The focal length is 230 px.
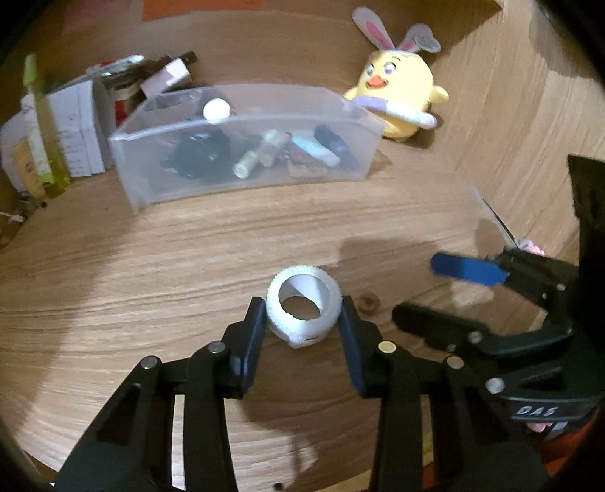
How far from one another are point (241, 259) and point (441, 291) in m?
0.162

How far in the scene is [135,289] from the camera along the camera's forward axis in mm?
130

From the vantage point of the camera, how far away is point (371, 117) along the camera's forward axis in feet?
0.729

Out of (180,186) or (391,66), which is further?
(391,66)

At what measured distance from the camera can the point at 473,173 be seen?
0.303 metres

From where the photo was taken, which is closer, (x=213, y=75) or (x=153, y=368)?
(x=153, y=368)

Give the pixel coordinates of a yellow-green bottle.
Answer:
[42, 125]

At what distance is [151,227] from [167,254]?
3.9cm

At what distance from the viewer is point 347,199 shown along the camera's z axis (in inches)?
8.95

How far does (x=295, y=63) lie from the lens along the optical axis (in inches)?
13.14

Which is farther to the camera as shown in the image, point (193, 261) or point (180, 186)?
point (180, 186)

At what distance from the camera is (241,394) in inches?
2.57

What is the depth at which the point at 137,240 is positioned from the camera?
0.158 m

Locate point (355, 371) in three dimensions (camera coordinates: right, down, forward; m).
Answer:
(0.020, 0.047, 0.075)

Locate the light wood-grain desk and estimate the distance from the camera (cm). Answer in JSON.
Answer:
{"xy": [189, 265], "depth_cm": 15.1}

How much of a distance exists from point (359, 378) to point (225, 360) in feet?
0.158

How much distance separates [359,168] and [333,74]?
0.284 m

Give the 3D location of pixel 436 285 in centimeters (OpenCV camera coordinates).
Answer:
(11.3, 3.4, 16.8)

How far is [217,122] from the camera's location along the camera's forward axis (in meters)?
0.151

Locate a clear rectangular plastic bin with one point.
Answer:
(245, 142)
